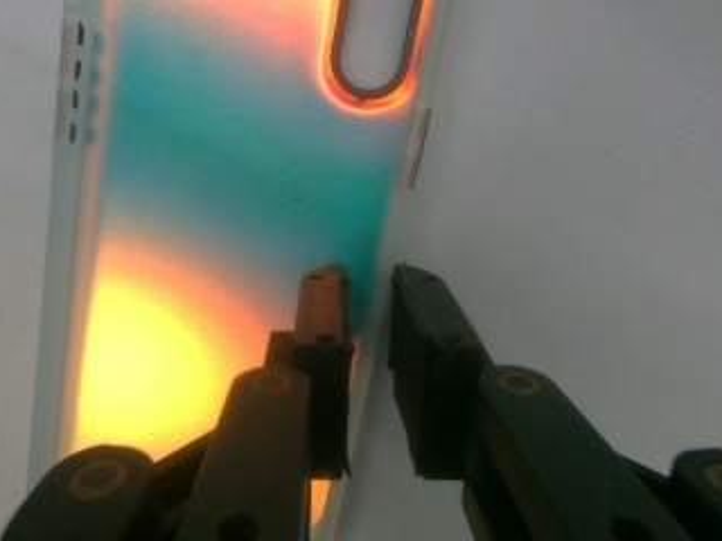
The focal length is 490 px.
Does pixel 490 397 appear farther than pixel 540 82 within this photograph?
No

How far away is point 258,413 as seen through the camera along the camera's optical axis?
6.1 cm

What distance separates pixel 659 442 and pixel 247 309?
102 millimetres

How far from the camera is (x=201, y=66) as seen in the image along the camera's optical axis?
0.103 metres

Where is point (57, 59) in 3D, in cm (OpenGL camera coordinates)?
(-6.7, 4.7, -10.3)

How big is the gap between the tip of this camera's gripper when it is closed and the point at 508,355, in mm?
36

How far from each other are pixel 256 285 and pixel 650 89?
3.66 inches

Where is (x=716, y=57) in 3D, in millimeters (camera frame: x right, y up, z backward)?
(70, 42, -102)

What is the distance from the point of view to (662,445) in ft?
0.393

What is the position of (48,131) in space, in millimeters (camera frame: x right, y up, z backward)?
(-71, 32, -106)

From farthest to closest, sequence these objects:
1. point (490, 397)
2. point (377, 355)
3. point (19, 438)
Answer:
point (19, 438) → point (377, 355) → point (490, 397)

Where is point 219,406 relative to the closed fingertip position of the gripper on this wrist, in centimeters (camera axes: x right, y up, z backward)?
(-3.5, -2.7, -0.7)

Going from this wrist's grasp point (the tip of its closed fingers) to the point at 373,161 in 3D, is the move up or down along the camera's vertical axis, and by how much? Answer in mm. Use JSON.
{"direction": "up", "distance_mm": 30}

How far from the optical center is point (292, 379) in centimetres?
6.8

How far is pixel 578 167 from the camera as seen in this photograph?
10.7 cm

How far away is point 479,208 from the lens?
0.109 metres

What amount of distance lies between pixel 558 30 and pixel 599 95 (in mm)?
16

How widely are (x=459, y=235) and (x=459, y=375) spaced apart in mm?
47

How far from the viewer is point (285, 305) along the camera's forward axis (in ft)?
0.374

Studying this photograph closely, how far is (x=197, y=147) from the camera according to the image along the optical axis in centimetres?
10.7

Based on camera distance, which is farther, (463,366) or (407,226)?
(407,226)

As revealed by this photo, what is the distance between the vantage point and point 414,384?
0.251 feet

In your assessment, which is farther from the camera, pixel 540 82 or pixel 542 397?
pixel 540 82

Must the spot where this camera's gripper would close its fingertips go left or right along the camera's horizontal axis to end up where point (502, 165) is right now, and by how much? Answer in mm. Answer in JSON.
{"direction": "right", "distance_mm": 30}

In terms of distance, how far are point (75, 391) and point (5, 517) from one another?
0.046m

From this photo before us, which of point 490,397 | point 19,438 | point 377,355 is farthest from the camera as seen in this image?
point 19,438
